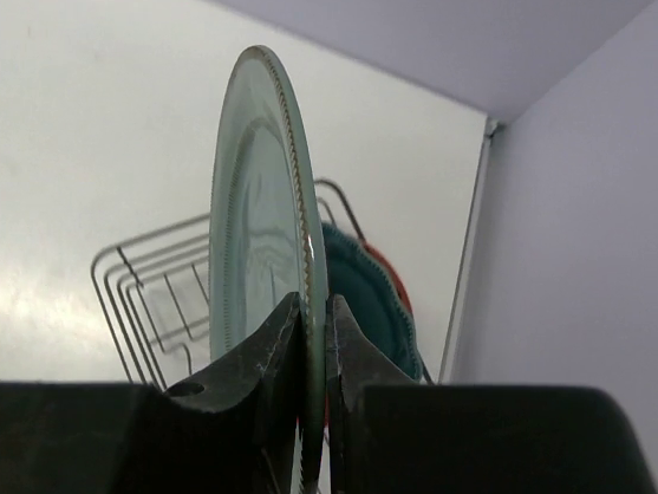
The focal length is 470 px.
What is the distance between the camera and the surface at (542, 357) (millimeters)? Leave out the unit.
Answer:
468
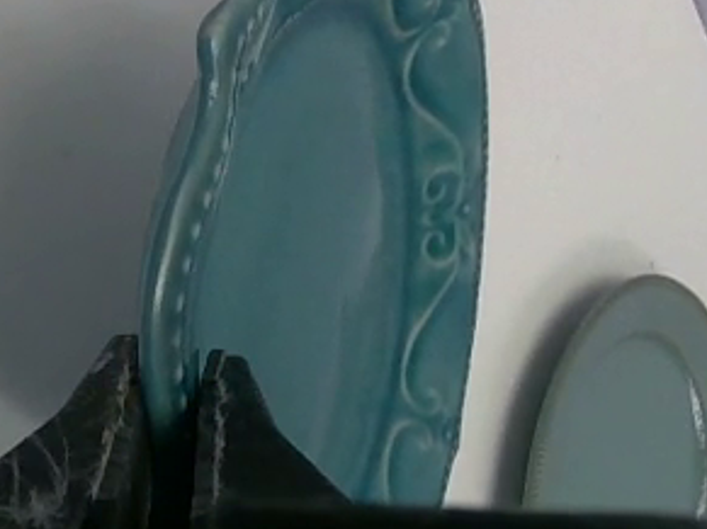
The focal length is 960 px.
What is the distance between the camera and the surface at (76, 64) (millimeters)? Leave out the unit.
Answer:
253
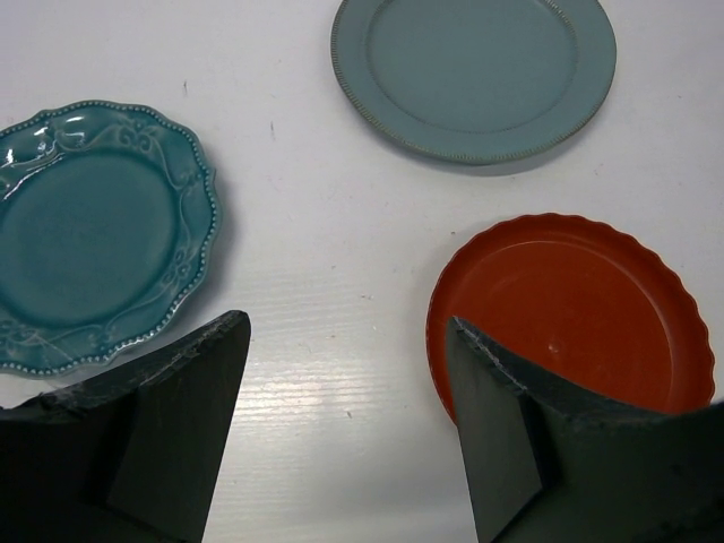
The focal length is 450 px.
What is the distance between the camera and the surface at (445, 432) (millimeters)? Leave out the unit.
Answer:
269
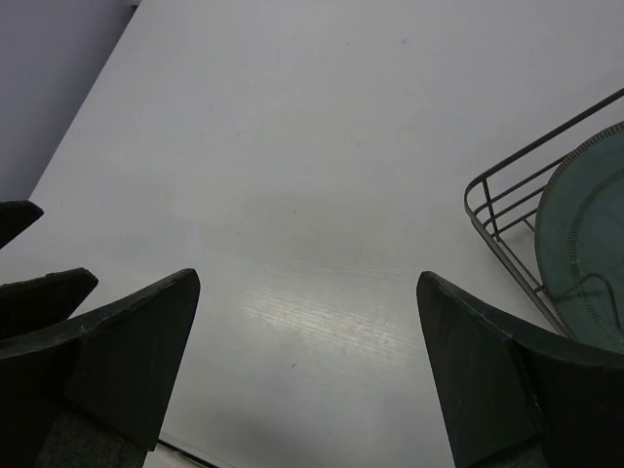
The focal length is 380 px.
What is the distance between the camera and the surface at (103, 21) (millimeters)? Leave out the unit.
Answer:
776
